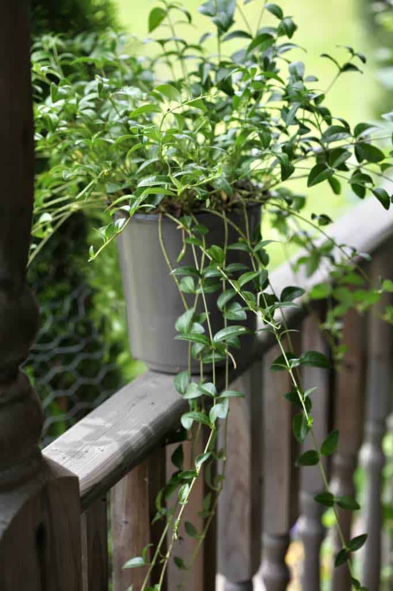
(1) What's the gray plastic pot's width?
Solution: Around 15.2 centimeters.
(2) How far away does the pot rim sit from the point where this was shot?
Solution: Around 114.4 centimeters.
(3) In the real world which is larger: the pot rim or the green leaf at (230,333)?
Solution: The pot rim.
